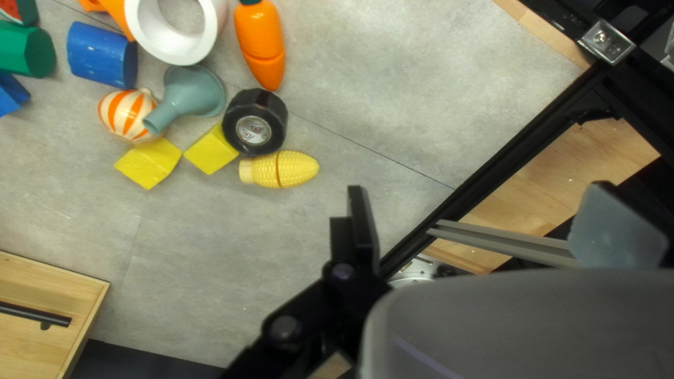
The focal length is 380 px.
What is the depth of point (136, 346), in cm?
71.0
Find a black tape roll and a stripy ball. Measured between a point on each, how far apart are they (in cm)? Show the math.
Black tape roll: at (256, 115), depth ≈ 32.2 cm
Stripy ball: at (125, 105), depth ≈ 30.9 cm
Difference in the image plane ≈ 10.5 cm
Depth difference = 32.2 - 30.9 = 1.3 cm
Total distance = sqrt(difference in the image plane^2 + depth difference^2) = sqrt(10.5^2 + 1.3^2) = 10.6 cm
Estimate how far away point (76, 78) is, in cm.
33.6
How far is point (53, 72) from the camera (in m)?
0.332
